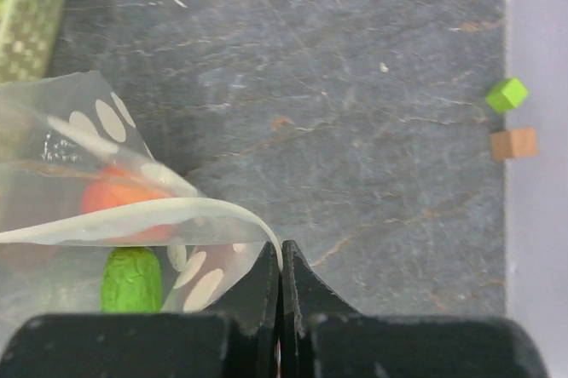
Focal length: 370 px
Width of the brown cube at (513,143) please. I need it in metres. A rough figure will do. 0.03m
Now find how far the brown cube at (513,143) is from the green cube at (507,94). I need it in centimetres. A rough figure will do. 5cm
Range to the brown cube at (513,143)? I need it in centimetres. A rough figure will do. 38cm
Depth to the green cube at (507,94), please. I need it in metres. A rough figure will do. 0.38m
